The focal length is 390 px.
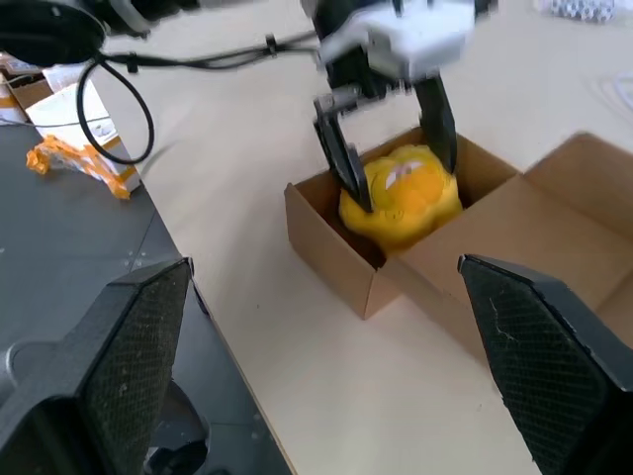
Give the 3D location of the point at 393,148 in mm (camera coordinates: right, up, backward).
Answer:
(65, 65, -296)

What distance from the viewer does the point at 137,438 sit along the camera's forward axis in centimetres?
6.9

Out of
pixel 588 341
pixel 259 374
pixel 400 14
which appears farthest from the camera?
pixel 259 374

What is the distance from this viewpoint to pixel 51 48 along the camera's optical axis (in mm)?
262

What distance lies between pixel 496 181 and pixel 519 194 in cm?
2.5

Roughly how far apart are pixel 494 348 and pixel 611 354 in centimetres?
3.0

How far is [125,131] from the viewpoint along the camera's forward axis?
446mm

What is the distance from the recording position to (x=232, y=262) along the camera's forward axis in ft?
1.049

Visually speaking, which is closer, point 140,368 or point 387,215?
point 140,368

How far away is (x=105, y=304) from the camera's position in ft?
0.228

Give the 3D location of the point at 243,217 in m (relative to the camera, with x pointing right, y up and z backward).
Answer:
(-0.058, 0.015, -0.353)

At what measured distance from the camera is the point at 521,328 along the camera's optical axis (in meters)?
0.076

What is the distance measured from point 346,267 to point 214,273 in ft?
0.382

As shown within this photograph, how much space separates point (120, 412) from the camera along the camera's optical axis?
0.063 metres

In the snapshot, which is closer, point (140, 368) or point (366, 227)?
point (140, 368)

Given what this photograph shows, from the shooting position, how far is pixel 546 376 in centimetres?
6.8

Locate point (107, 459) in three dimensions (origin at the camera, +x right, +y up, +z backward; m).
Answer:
(-0.031, -0.035, -0.060)

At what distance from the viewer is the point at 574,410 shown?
0.061 meters

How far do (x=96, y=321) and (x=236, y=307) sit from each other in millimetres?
231

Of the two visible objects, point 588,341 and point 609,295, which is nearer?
point 588,341

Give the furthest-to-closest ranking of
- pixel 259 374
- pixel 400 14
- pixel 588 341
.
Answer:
pixel 259 374
pixel 400 14
pixel 588 341

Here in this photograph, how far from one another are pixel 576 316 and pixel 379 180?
8.22 inches

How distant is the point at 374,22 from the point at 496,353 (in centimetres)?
16.7
